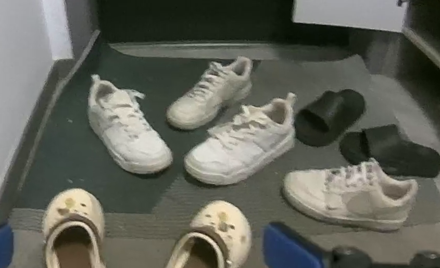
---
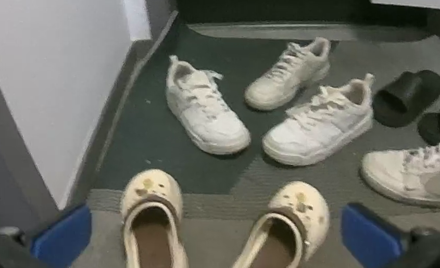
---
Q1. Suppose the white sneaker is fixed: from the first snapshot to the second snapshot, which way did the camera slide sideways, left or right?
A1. Left

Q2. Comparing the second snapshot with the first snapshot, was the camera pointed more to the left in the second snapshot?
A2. Yes

